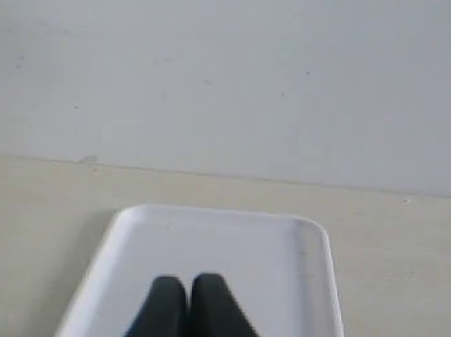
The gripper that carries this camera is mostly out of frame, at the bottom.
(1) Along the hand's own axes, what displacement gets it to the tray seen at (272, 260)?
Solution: right by 73 mm, then down by 210 mm, then forward by 381 mm
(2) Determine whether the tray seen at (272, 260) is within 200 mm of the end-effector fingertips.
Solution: no
